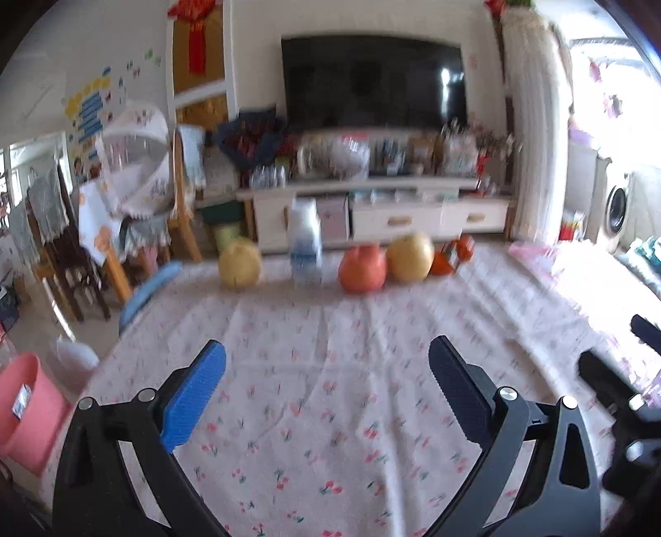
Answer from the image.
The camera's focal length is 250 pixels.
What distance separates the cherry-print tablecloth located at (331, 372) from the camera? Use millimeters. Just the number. 256
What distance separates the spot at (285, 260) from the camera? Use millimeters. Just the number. 504
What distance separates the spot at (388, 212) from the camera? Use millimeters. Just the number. 1368
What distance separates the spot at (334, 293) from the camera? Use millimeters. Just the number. 391
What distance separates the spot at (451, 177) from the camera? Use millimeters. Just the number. 1317
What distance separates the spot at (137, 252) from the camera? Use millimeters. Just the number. 1240
